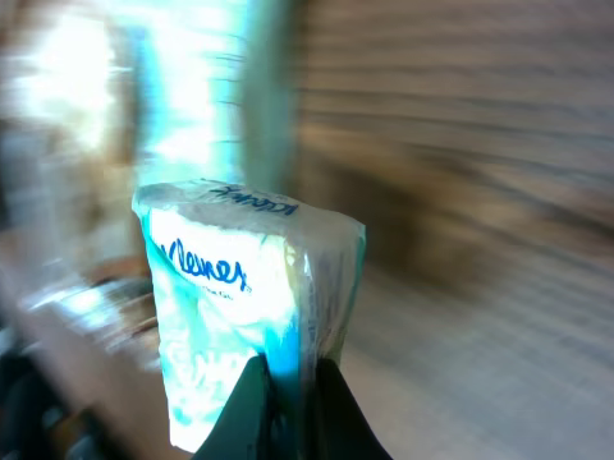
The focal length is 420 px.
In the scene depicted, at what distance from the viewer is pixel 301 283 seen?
79 mm

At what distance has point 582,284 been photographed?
103 mm

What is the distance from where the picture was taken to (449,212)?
12.2cm

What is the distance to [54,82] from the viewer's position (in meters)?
0.196

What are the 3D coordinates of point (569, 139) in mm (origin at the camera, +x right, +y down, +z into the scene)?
(62, -21, 97)

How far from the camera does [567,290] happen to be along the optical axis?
0.106 m

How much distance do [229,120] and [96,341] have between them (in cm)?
35.5

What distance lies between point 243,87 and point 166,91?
2.15 inches

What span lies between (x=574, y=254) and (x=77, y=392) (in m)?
0.585

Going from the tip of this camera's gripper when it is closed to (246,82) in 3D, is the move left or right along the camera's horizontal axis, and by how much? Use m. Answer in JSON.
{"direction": "left", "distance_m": 0.018}

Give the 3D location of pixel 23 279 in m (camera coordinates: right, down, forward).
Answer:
(-0.391, 0.068, 0.566)

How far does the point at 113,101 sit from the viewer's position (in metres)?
0.198

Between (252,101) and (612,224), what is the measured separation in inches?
4.07

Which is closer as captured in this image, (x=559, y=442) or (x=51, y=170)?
(x=559, y=442)

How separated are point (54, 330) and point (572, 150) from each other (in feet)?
1.934

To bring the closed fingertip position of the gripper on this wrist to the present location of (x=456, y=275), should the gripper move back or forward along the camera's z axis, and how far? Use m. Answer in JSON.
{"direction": "forward", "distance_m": 0.031}

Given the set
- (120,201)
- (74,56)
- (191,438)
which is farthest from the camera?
(120,201)

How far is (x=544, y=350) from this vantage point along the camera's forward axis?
114 millimetres

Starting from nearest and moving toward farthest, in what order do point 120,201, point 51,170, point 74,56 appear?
point 74,56 < point 51,170 < point 120,201

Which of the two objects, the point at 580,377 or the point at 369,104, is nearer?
the point at 580,377

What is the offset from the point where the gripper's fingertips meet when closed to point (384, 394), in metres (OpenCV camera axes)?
(0.030, 0.029, 0.065)

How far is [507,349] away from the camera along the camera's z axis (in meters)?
0.121

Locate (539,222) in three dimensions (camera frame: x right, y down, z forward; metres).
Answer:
(0.060, -0.002, 0.106)

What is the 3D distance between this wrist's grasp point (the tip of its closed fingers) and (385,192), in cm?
6.7

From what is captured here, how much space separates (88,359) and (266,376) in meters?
0.438

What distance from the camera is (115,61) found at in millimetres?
188

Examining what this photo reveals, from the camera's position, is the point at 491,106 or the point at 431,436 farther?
the point at 431,436
